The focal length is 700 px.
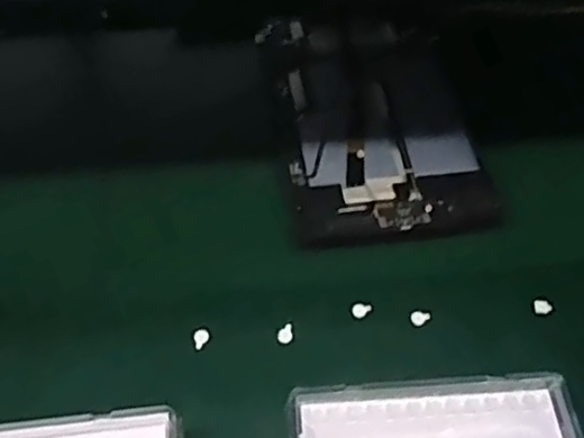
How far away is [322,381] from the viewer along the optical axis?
446 mm

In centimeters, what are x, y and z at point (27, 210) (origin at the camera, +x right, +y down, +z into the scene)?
(-19.7, -0.7, 52.7)

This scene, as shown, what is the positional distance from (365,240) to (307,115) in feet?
0.408

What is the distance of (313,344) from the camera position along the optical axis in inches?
18.17

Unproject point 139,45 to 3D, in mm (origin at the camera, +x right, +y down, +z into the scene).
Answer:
(-145, -166, 660)

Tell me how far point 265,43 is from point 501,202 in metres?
0.253

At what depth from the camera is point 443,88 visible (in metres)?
0.576

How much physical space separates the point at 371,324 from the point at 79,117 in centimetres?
32.3

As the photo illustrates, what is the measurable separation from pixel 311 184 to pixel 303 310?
9.6 cm

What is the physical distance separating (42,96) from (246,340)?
1.056 feet

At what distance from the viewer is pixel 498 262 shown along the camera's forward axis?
0.494m

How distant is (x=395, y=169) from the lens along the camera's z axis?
1.724 feet

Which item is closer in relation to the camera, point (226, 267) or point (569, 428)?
point (569, 428)

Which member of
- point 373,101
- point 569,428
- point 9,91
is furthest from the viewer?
point 9,91

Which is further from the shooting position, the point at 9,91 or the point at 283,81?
the point at 9,91

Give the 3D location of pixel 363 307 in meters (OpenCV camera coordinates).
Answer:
(0.048, 0.058, 0.475)

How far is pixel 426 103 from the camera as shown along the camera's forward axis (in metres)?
0.562

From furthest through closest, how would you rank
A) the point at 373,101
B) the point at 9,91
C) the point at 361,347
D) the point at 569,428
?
the point at 9,91 > the point at 373,101 > the point at 361,347 > the point at 569,428

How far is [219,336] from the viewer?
46.2 centimetres

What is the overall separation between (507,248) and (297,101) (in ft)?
0.662

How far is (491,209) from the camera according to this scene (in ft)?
1.674

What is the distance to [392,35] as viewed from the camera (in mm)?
610
